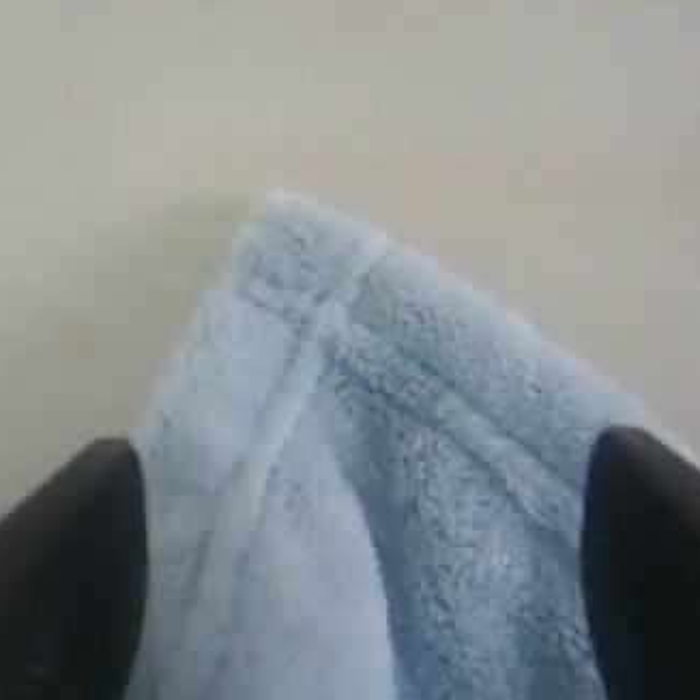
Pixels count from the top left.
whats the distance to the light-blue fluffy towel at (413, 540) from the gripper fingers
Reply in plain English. Distance from the fingertips to the light-blue fluffy towel at (413, 540): 36 millimetres.
